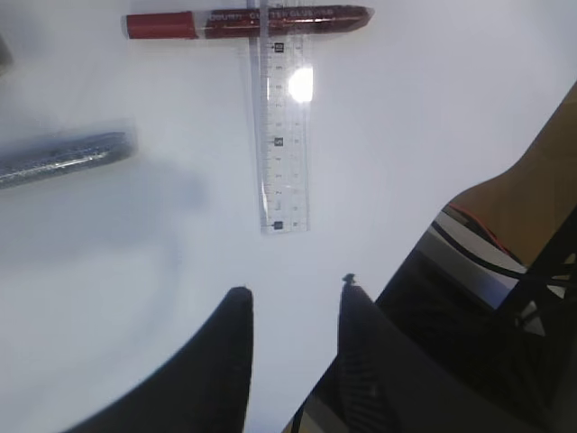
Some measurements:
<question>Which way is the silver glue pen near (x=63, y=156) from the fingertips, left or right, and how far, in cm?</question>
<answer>11.5 to the left</answer>
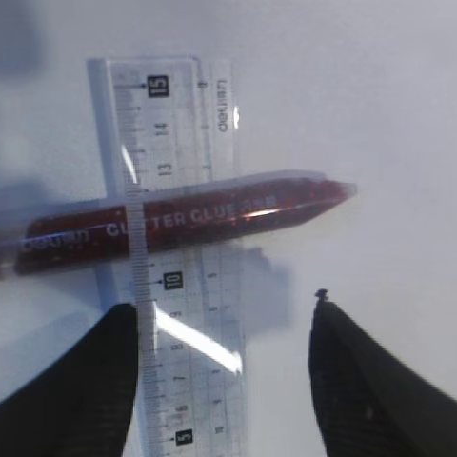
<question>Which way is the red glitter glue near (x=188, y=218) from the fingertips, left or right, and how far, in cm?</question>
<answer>1.0 to the left</answer>
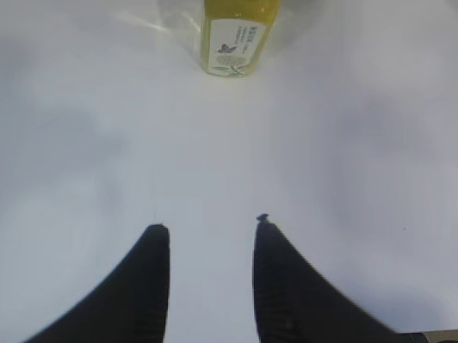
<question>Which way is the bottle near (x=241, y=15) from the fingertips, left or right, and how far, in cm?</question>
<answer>2.5 to the right</answer>
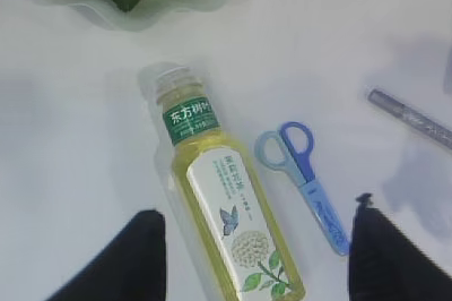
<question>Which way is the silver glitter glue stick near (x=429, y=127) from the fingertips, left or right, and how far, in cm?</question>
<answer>16.1 to the right</answer>
